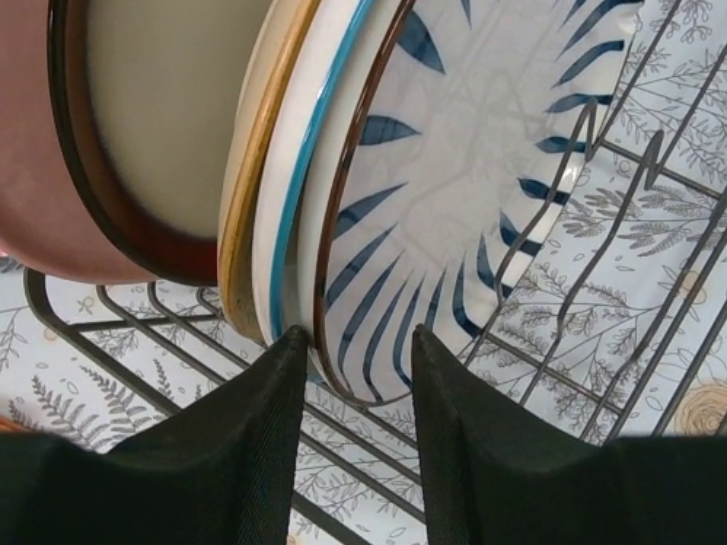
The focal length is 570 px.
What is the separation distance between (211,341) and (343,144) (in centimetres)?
21.9

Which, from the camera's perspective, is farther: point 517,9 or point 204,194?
point 204,194

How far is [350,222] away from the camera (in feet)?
0.49

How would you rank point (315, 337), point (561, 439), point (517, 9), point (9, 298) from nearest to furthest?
point (561, 439)
point (315, 337)
point (517, 9)
point (9, 298)

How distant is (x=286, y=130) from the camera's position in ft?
0.38

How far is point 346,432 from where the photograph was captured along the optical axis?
30.0cm

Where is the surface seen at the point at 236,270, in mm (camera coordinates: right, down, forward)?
(-32, -1, 147)

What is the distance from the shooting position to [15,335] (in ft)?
1.05

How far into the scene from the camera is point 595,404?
0.29 meters

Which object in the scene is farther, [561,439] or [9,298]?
[9,298]

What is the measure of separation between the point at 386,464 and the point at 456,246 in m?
0.13

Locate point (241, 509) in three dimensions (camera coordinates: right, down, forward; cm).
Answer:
(-1.5, 2.8, 6.8)

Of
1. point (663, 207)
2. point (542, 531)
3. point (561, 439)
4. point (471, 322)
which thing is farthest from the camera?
point (663, 207)

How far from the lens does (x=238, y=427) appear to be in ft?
0.27

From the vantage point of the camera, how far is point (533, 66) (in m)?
0.20

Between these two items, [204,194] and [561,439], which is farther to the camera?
[204,194]

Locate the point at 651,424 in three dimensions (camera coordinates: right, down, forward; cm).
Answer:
(14.6, 7.7, 28.8)

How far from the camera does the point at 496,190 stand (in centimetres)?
23.1

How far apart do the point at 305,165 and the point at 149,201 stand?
98 mm

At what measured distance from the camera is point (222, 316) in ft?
1.02

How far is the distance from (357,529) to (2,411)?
209mm

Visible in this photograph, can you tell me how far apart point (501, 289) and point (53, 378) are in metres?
0.25

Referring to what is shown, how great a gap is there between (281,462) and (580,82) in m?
0.22
